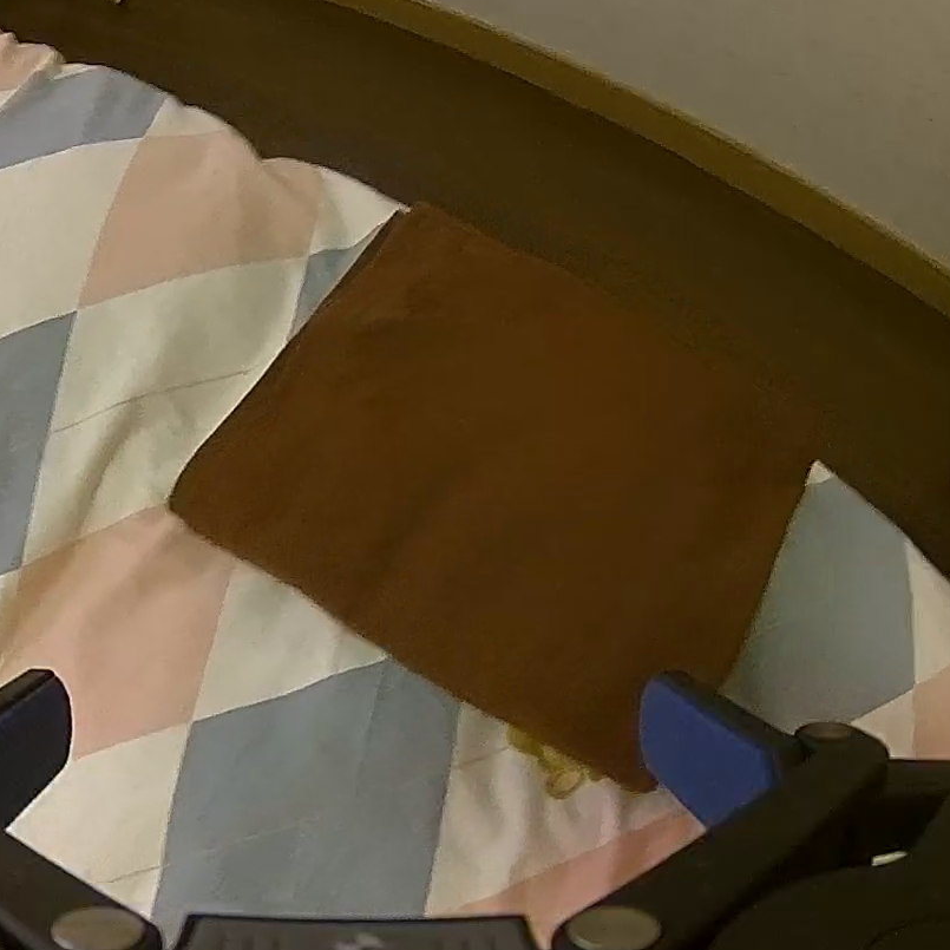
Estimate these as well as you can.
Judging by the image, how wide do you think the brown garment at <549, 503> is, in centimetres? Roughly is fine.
I'd put it at 27cm.
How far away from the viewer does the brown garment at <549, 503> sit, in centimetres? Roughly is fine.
About 40cm.
